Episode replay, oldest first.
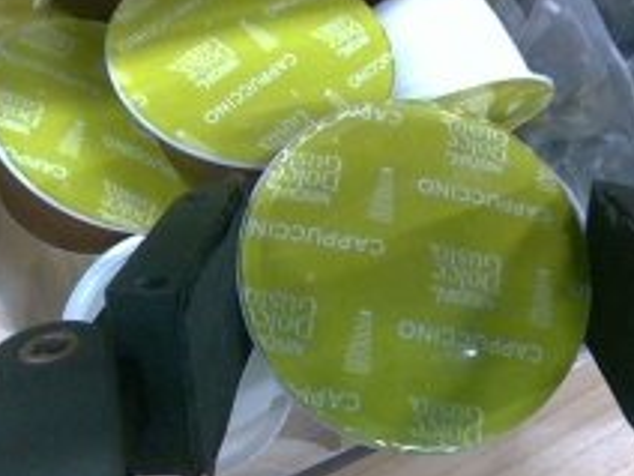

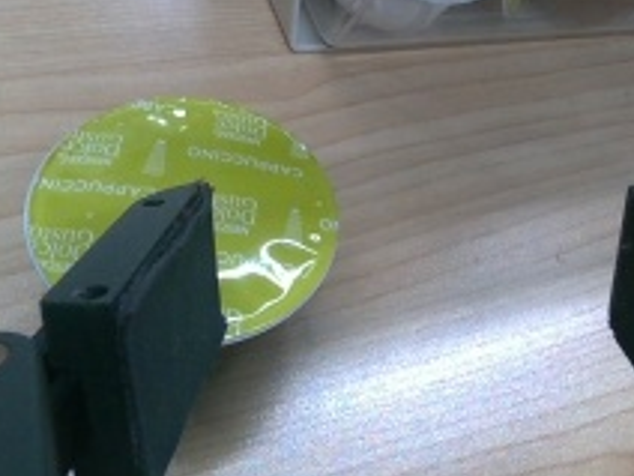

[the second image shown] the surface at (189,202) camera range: 0.095 m
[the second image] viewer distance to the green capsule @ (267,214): 0.109 m
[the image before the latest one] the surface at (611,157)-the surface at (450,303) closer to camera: the surface at (450,303)
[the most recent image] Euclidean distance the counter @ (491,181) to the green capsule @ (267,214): 0.095 m
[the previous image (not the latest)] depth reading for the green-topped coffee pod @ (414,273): 0.086 m
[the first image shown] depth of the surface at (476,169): 0.092 m
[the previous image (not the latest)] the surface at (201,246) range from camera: 0.082 m
